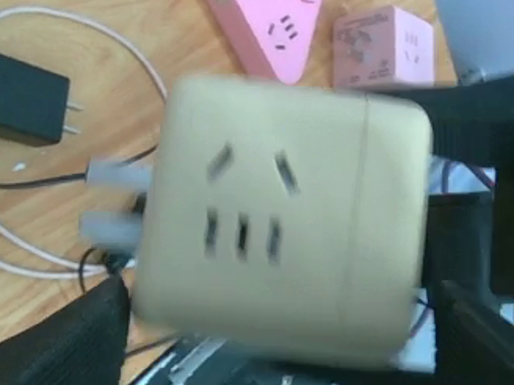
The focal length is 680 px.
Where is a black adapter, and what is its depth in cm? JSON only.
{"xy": [7, 97], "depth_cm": 31.1}
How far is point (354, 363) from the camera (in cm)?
13.7
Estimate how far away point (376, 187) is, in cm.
13.7
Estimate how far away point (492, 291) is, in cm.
19.8
